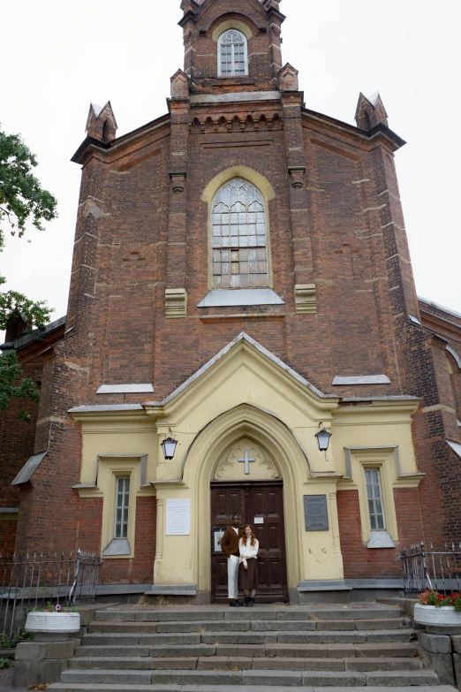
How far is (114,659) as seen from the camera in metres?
8.91

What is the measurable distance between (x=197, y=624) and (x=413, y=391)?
7.13 meters

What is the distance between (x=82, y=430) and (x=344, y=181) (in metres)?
9.72

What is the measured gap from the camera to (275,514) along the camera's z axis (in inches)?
509

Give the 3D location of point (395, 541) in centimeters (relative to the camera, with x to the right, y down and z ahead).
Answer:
(353, 418, 1262)

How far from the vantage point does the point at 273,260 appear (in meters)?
15.5

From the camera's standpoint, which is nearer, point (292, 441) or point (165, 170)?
point (292, 441)

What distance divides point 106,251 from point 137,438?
17.4 feet

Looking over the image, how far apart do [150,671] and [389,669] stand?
345cm

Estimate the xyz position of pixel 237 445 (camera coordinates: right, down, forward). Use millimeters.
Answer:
(152, 2295, 13555)

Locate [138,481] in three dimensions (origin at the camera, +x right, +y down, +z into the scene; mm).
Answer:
(-2097, 3070, 13391)

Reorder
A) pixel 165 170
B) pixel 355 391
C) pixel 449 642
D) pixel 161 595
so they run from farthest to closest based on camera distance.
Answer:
1. pixel 165 170
2. pixel 355 391
3. pixel 161 595
4. pixel 449 642

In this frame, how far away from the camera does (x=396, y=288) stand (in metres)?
14.8

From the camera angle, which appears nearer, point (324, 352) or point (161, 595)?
point (161, 595)

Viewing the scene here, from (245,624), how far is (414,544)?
4.67m

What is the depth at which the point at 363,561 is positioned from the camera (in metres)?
12.5

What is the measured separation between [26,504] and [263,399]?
556cm

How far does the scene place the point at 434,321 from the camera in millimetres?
17359

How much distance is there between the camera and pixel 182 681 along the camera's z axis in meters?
8.30

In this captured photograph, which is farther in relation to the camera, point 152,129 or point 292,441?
point 152,129

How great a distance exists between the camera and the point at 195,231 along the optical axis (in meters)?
15.8

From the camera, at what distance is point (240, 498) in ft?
43.0

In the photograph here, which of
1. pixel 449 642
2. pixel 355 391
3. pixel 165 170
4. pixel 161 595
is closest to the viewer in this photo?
pixel 449 642
